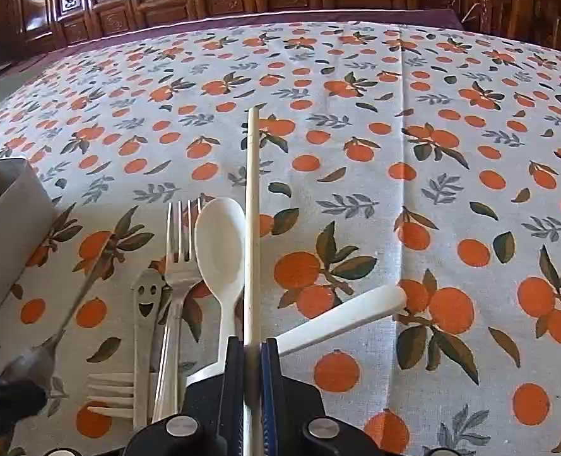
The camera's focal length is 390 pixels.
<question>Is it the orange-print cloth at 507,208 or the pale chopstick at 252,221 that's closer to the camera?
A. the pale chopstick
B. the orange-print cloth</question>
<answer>A.</answer>
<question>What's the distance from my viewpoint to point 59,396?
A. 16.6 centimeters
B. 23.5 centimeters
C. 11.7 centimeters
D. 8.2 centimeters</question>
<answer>A.</answer>
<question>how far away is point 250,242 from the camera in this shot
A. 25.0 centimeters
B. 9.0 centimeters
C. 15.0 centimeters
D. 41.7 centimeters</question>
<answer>C.</answer>
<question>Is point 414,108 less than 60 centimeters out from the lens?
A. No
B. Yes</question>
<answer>B.</answer>
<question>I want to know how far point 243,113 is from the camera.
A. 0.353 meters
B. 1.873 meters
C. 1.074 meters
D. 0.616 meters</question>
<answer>A.</answer>
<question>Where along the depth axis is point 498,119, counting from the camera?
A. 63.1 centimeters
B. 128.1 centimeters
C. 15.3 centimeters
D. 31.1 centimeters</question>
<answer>D.</answer>
